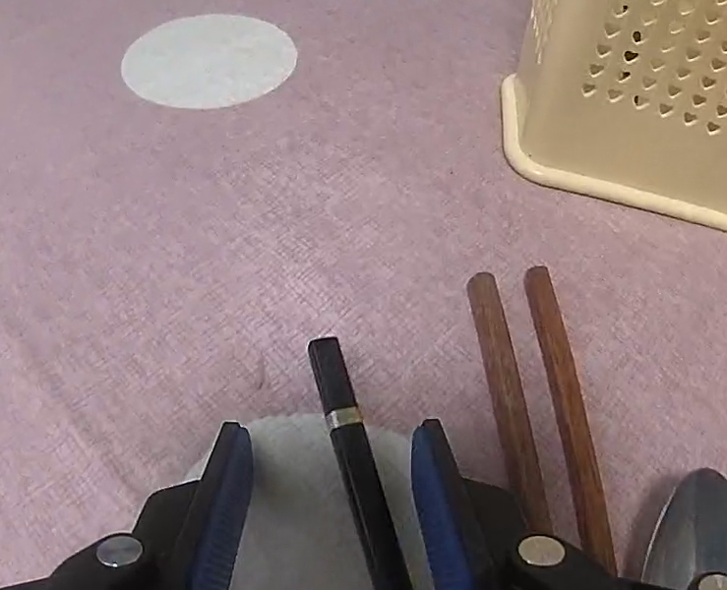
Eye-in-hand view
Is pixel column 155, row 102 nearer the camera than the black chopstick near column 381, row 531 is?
No
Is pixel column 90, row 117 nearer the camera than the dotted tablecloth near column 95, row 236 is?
No
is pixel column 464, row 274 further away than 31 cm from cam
No
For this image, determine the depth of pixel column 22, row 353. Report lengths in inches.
5.3
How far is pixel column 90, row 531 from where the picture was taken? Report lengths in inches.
4.5
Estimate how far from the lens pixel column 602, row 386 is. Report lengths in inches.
5.8
